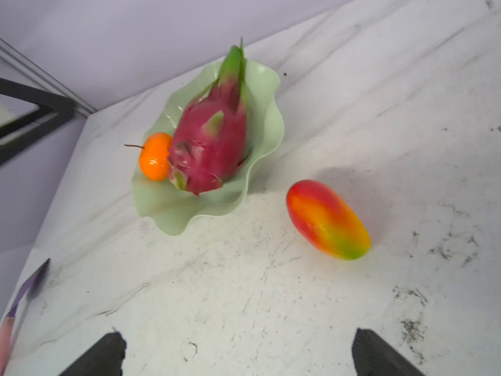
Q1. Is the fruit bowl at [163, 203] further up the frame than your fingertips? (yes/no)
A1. yes

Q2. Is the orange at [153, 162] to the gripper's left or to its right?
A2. left

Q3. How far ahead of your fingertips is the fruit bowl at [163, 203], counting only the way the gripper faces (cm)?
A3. 23.4 cm

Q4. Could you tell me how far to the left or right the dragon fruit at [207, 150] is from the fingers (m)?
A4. 0.028 m to the left

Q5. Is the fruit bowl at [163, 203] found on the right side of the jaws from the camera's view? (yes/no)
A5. no

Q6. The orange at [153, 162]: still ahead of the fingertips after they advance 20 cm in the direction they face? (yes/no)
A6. yes

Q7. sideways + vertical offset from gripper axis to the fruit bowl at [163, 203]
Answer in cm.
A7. 9.3 cm to the left / 6.2 cm down

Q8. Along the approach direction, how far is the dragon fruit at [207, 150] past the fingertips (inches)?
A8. 7.9 in

